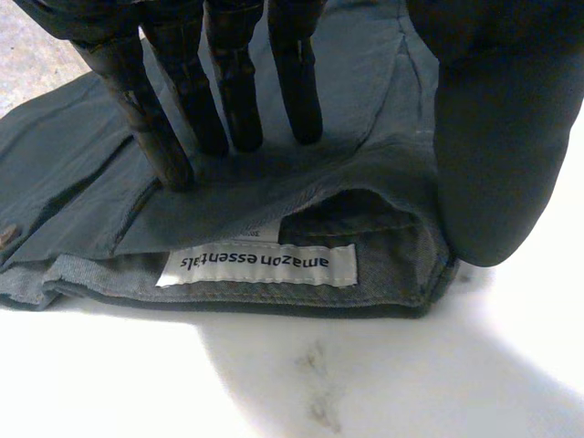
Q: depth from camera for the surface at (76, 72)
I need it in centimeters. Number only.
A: 58.2
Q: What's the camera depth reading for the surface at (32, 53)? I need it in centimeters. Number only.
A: 54.3
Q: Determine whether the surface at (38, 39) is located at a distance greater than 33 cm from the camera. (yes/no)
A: yes
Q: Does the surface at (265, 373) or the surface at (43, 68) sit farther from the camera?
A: surface at (43, 68)
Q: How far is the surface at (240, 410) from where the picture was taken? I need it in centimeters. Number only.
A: 19.5
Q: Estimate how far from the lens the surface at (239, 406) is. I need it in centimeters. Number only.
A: 19.6
